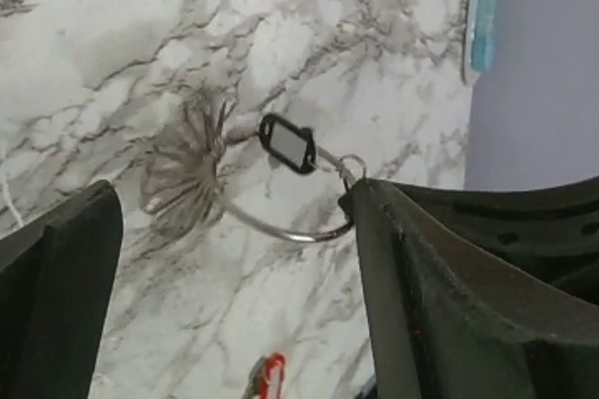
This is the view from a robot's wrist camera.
What distance lies between the red-tagged key and the tips of the gripper? Measure in inches.
=> 13.0
